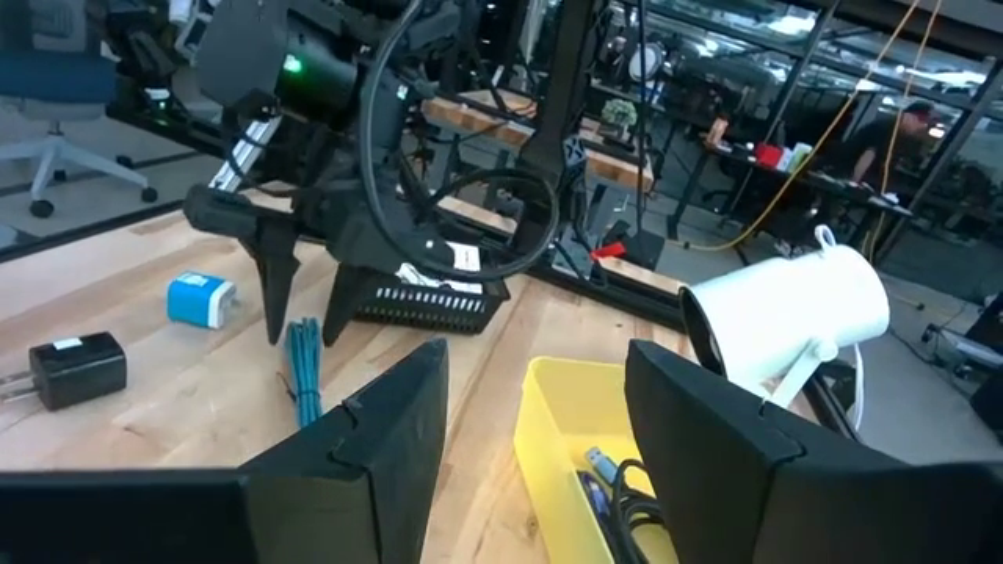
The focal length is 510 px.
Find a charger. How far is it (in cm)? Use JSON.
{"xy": [79, 370], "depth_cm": 29.3}
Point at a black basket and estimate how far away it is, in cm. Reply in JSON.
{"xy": [441, 307], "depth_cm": 46.6}
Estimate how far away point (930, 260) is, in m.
4.04
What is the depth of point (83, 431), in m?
0.29
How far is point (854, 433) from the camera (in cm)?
50.8
